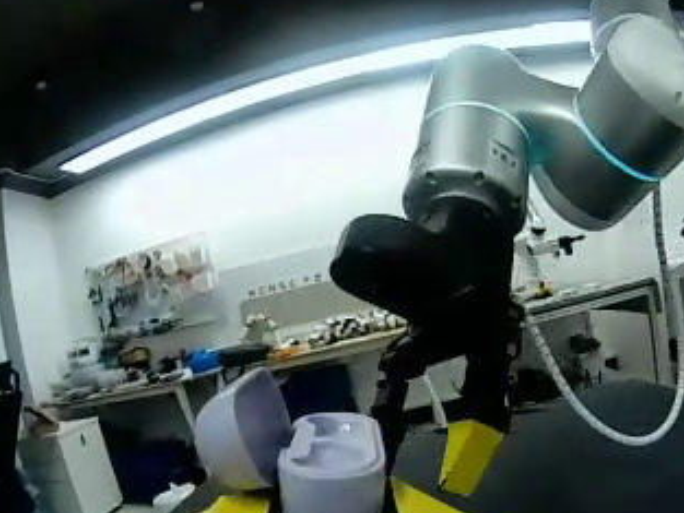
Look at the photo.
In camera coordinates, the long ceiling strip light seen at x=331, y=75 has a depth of 294.8 centimeters.
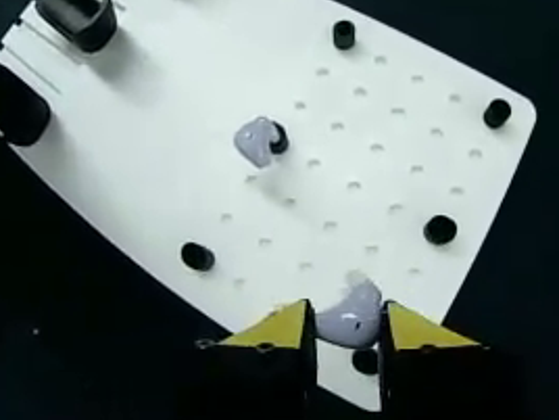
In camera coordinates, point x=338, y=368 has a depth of 17.1 centimeters.
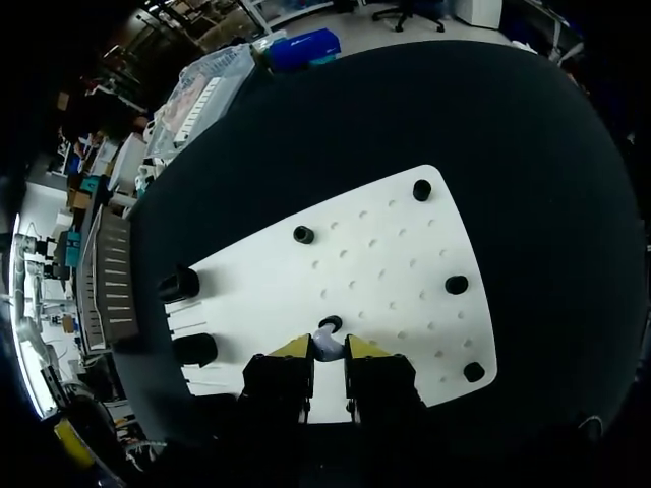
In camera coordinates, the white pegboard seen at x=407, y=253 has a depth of 12.4 centimeters.
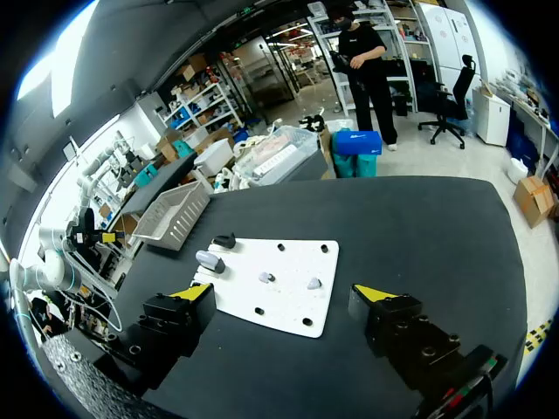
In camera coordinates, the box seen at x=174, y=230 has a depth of 47.1 centimeters.
